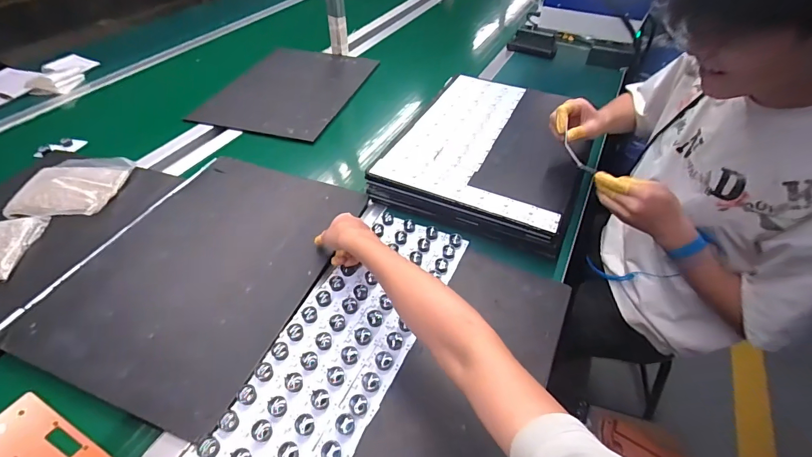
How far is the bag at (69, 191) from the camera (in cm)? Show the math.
Opposite edges: (2, 214), (134, 162)
Actual span ≈ 28.0 cm
Span in the image = √((134 - 2)² + (214 - 162)²) = 142 px
Focal length ≈ 400 px
Depth = focal length × actual span / span in the image = 400 × 28.0 / 142 = 78.9 cm
